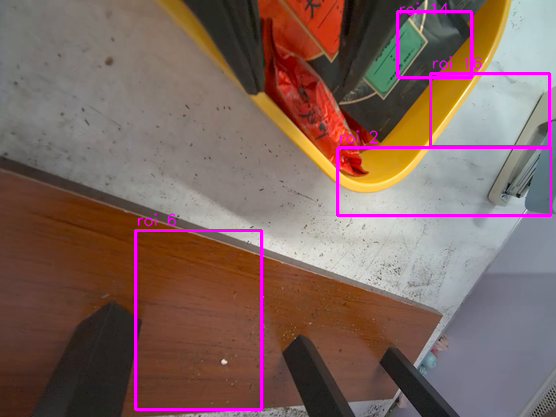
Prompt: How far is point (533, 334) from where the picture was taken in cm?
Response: roughly 34.3 cm

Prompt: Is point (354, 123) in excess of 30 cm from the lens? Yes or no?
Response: no

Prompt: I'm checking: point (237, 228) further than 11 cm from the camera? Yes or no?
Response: yes

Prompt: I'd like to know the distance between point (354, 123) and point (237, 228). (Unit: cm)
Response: roughly 11.5 cm

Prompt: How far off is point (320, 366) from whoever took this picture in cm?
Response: roughly 20.3 cm

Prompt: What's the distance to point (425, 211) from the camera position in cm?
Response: roughly 26.3 cm

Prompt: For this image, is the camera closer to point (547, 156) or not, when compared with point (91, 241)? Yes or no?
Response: no

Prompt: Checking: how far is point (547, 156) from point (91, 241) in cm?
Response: roughly 45.7 cm

